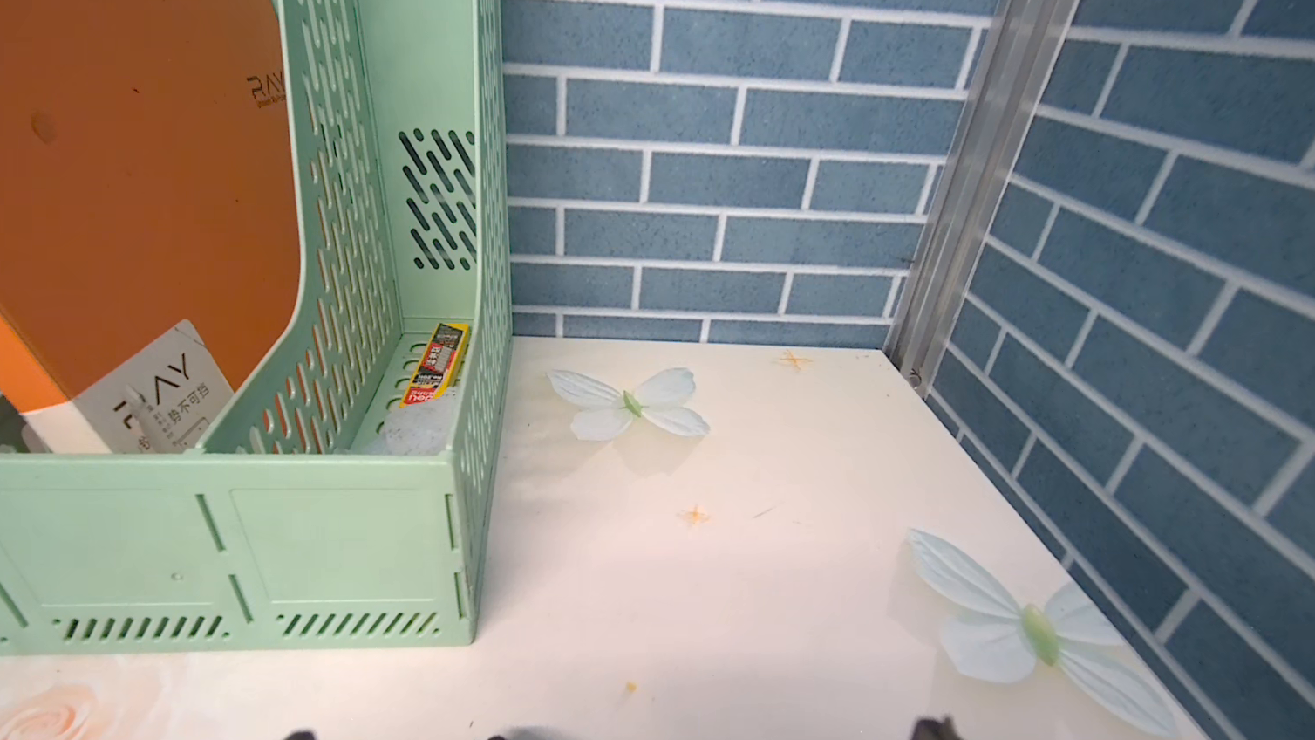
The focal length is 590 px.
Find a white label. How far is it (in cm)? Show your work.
Pixel: (151, 406)
Opposite edges: (105, 443), (215, 363)
Apparent size = √((215 − 105)² + (443 − 363)²) = 136 px
Real size ≈ 5.3 cm
Distance from the camera = focal length × real size ÷ apparent size = 590 × 5.3 ÷ 136 = 23.0 cm
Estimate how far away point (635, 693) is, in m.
0.232
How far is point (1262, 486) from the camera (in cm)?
26.1
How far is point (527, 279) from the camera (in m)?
0.459
